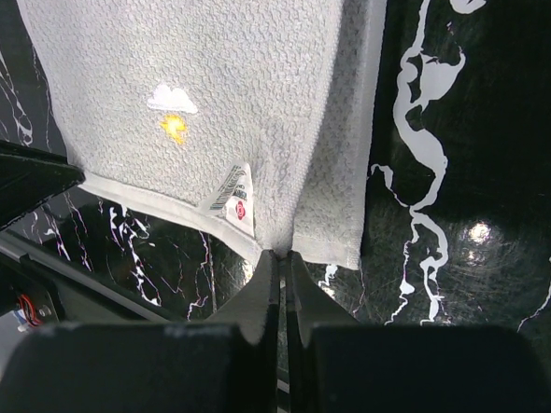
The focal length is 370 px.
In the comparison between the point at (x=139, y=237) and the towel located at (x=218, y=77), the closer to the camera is the towel located at (x=218, y=77).
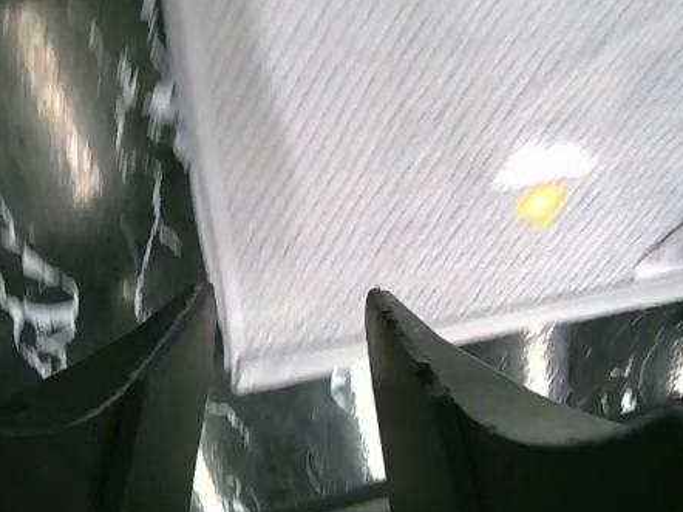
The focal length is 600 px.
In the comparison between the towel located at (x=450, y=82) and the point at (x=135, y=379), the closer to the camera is the point at (x=135, y=379).
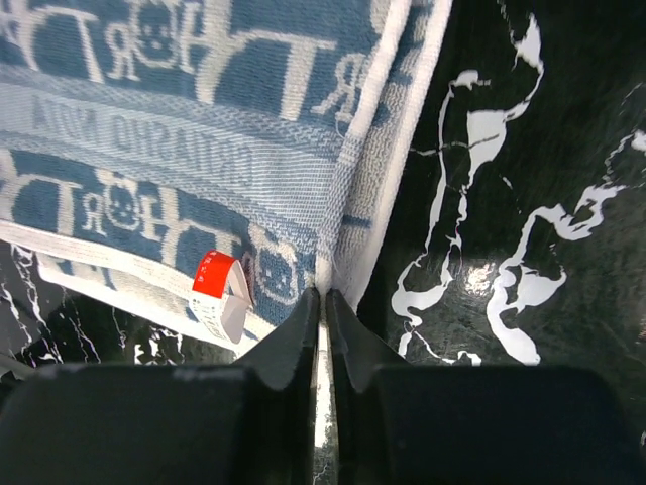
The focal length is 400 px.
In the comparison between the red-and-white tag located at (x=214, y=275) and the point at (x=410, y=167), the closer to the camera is the point at (x=410, y=167).
